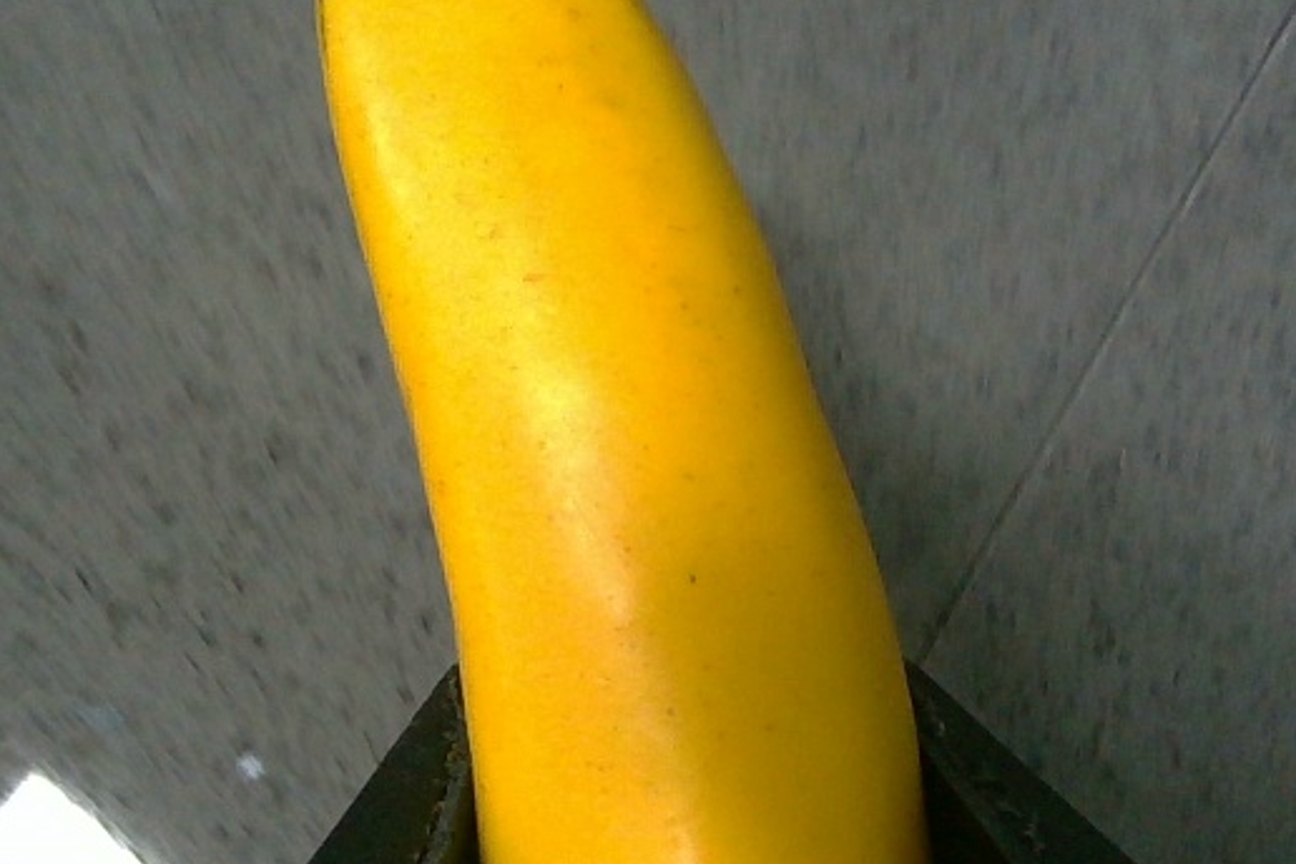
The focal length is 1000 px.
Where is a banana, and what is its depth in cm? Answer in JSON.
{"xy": [609, 478], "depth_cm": 7.1}
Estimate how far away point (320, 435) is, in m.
0.165
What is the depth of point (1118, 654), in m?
0.145
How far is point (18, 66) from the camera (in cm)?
19.9
